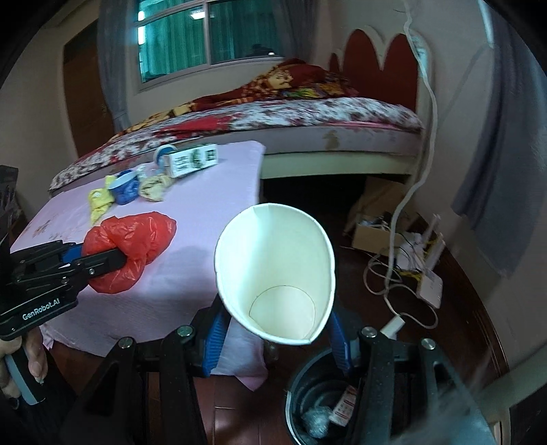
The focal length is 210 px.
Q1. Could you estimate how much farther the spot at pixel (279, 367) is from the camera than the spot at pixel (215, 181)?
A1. 11.0 centimetres

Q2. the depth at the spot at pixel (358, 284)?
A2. 70.0 centimetres

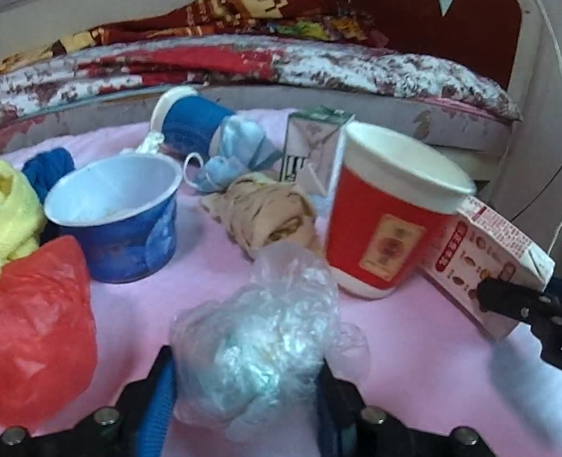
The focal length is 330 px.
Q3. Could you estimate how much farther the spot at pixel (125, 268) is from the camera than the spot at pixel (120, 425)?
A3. 10.4 centimetres

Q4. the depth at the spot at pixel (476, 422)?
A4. 12.1 centimetres

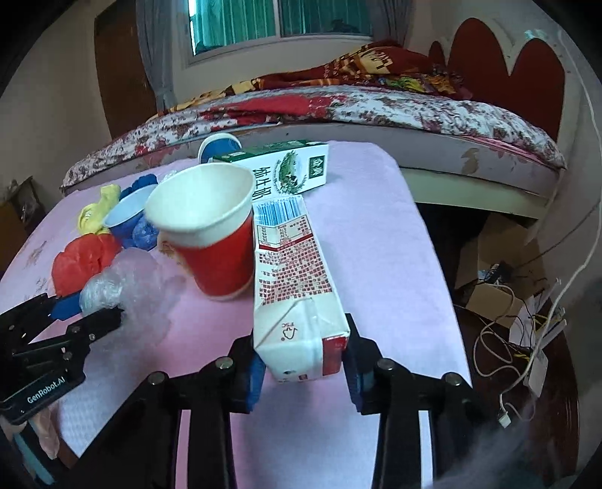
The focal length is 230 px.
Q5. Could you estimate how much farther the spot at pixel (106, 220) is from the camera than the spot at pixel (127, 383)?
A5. 8.3 centimetres

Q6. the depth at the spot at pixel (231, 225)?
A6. 11.3 centimetres

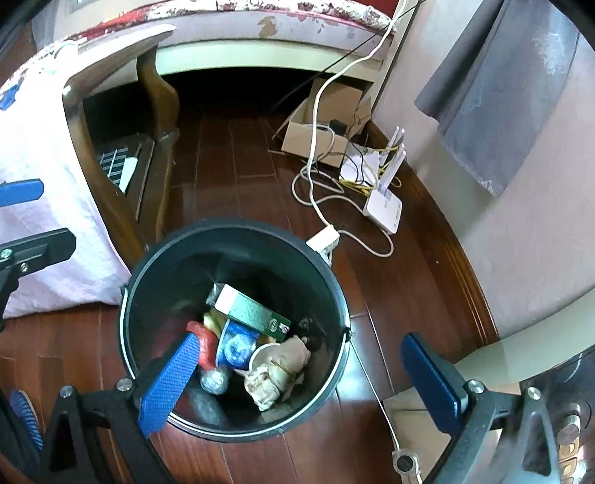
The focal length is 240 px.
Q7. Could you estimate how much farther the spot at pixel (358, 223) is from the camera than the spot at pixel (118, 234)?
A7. 36.9 centimetres

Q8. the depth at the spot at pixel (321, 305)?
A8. 28.0 centimetres

